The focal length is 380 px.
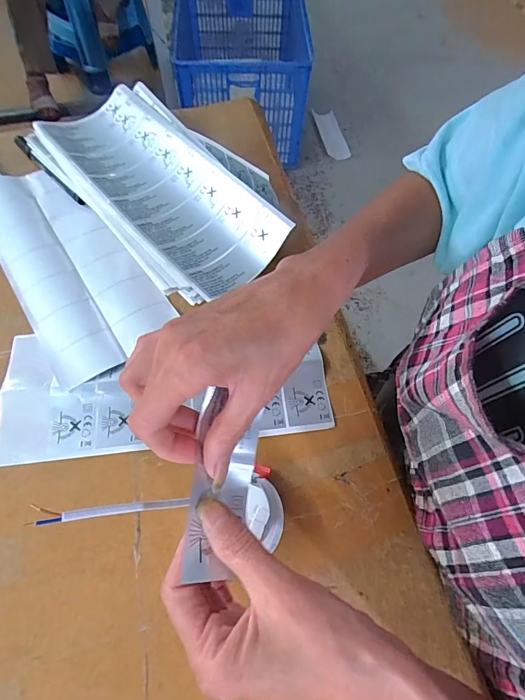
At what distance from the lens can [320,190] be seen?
1.65 m

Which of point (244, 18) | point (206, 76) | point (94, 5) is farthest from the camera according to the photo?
point (244, 18)

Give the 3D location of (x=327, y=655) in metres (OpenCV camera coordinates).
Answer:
(0.028, 0.132, 0.165)

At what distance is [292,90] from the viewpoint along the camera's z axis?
4.588 ft

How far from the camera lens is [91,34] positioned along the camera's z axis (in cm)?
173.6

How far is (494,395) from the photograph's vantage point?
19.5 cm

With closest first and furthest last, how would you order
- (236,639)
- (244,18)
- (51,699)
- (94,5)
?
(236,639) < (51,699) < (94,5) < (244,18)

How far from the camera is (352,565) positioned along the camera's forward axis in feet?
0.97

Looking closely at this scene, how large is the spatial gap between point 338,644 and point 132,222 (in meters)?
0.39

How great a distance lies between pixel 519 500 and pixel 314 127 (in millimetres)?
2011

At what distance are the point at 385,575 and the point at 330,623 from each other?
14.7 cm

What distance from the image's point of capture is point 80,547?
29.9 centimetres

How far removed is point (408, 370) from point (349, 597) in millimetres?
182

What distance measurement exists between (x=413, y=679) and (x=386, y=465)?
172 millimetres

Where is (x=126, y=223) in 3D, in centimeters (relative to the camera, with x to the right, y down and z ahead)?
(-14.2, -13.2, 39.7)

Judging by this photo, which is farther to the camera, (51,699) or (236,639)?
(51,699)

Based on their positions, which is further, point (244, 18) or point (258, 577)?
point (244, 18)

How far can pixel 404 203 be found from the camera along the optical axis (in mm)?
297

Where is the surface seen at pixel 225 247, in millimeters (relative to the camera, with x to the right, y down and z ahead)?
(-39, -108, 400)

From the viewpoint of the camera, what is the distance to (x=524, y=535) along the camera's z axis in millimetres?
170

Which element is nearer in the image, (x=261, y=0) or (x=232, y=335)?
(x=232, y=335)

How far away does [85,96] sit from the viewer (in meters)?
1.96

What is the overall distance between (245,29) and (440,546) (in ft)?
7.96
